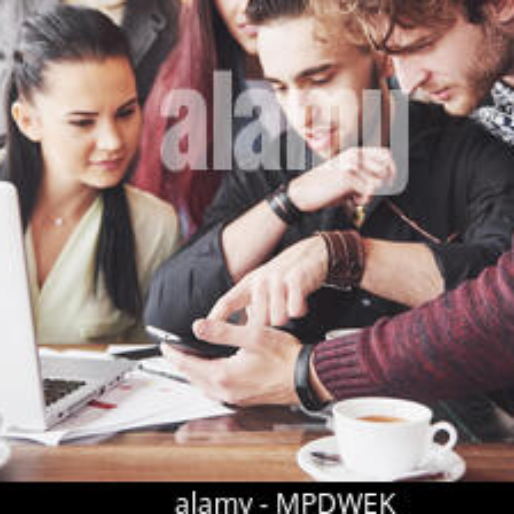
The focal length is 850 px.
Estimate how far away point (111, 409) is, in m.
1.22
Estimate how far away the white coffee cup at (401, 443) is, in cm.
90.9
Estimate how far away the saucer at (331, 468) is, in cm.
95.4
